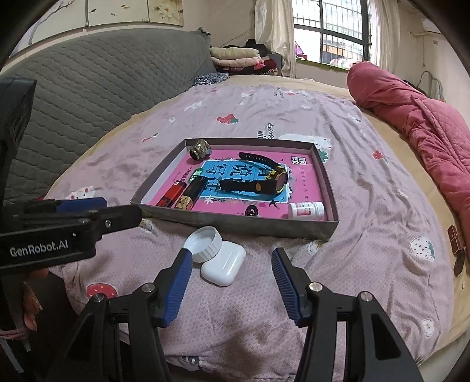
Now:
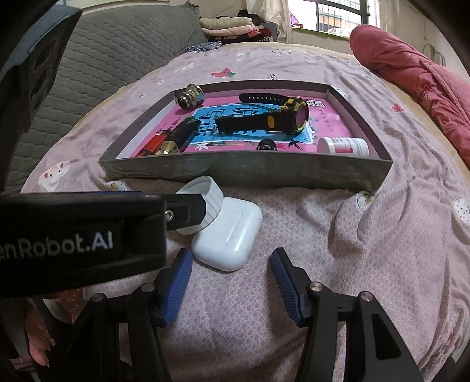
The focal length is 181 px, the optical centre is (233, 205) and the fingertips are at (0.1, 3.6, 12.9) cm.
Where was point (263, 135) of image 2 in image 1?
[253, 195]
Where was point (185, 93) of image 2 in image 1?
[196, 147]
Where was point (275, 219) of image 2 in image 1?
[253, 256]
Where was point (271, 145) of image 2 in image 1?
[255, 210]
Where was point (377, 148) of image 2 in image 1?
[333, 209]
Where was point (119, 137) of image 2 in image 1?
[144, 182]
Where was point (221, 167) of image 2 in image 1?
[221, 222]
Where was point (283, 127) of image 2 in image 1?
[266, 191]
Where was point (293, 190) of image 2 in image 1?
[267, 238]
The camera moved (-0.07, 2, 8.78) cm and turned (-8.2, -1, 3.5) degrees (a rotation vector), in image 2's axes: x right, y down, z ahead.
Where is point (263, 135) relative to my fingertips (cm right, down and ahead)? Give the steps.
Match in image 1: (253, 195)
Lens distortion: too large to triangulate
Depth ~ 19.1 cm
Right of the camera ~ 3.4 cm
Down from the camera ~ -7.8 cm
Offset = (right, down, depth) - fingertips = (3.4, -7.8, 19.1) - (0.1, 3.6, 12.9) = (3.3, -11.4, 6.2) cm
Is that point where the fingertips would close? no
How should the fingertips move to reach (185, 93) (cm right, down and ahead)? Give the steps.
Match in image 1: (196, 147)
Lens distortion: too large to triangulate
Depth ~ 24.7 cm
Right of the camera ~ -7.8 cm
Down from the camera ~ -18.3 cm
Offset = (right, down, depth) - fingertips = (-7.8, -18.3, 24.7) - (0.1, 3.6, 12.9) = (-7.9, -21.9, 11.8) cm
Is that point where the fingertips would close? no
